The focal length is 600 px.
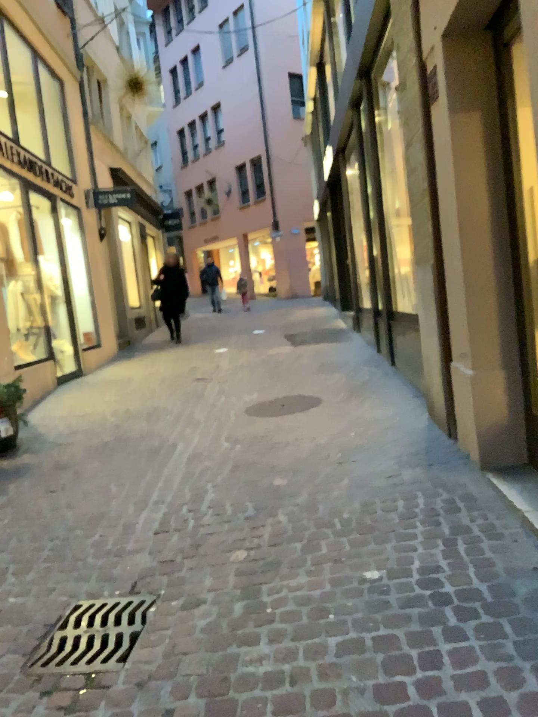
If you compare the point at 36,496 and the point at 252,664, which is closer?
the point at 252,664

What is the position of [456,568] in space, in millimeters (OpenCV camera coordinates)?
(727, 839, 2312)

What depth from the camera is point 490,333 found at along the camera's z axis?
319 cm

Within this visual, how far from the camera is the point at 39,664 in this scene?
2.13 metres

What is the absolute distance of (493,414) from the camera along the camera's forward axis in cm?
322

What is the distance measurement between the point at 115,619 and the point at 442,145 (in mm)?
2819

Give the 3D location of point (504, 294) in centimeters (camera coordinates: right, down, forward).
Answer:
(123, -29, 313)

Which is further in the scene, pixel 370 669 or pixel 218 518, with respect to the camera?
pixel 218 518

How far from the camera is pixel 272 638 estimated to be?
81.1 inches

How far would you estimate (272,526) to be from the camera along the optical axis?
9.69 ft

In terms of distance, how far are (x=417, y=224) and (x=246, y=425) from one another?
2.02 m

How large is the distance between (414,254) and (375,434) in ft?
4.22

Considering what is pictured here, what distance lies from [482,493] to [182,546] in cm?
148

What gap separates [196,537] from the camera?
2.96 m

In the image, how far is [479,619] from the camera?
6.51 ft

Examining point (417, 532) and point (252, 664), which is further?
point (417, 532)

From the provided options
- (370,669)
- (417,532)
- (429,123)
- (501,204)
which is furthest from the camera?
(429,123)

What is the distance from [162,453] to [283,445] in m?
0.90

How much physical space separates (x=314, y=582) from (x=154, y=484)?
1657mm

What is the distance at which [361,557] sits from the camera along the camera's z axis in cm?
252

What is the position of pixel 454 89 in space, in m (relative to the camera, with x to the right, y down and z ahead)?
(0.96, -1.35, 3.11)

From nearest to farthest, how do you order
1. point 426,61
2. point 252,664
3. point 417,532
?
point 252,664 → point 417,532 → point 426,61

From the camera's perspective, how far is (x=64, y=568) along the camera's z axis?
281cm
